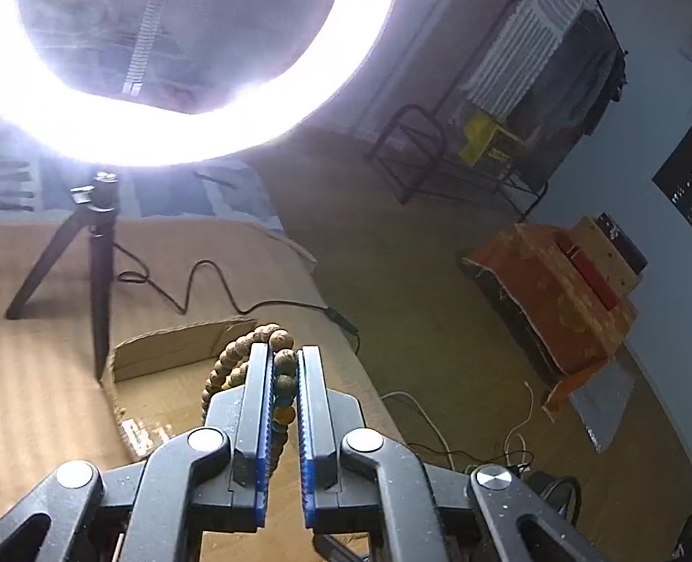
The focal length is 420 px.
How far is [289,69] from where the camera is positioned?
0.239 meters

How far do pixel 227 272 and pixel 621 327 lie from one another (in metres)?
1.770

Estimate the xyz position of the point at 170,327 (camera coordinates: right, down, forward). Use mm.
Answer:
(-189, 52, 426)

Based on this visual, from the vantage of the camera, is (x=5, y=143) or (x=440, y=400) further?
(x=440, y=400)

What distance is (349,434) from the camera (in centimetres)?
8.4

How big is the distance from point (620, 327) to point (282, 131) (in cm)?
185.5

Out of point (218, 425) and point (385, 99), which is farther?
point (385, 99)

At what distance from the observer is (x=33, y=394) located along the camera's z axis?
0.286m

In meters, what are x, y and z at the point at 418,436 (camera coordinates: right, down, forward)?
(0.187, 0.381, 0.977)

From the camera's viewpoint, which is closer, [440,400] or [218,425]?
[218,425]

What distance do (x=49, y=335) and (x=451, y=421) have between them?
3.278ft

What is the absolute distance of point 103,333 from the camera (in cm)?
31.9

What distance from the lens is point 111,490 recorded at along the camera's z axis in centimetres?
6.2

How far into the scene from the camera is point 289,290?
57.9 cm

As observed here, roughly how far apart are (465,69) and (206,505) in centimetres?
188.8

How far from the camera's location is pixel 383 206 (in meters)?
1.740

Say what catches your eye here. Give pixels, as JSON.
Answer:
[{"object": "bead necklace", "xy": [281, 366]}]

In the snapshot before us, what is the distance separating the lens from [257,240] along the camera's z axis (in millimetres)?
612
